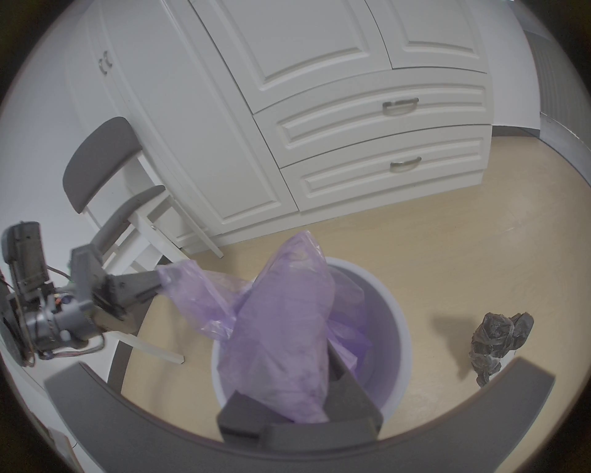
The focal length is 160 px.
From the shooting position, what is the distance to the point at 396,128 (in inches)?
13.96

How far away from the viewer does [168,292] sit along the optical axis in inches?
5.17

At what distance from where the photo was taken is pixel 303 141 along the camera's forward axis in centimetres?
42.1

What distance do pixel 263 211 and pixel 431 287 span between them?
0.598 m

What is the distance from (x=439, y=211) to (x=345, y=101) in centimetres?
46.6

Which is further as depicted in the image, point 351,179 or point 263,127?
point 351,179

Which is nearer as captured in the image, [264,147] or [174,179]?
[264,147]

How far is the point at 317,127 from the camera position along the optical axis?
38.8 cm

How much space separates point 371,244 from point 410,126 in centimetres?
37.9

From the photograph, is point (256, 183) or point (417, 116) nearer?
point (417, 116)

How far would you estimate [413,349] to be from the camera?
242 mm

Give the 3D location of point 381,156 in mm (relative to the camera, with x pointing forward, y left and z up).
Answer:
(425, -267, 247)

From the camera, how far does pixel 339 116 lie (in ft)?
1.179

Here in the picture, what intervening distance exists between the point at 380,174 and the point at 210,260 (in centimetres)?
86.0

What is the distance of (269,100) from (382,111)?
305 millimetres

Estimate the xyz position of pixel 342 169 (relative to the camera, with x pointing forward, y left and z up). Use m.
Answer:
(0.473, -0.149, 0.215)

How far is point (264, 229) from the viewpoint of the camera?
0.700 meters

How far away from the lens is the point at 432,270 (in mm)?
333

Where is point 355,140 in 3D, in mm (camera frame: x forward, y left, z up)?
(402, -175, 278)

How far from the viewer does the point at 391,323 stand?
0.134 meters

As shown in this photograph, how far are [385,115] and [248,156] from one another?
0.421 meters
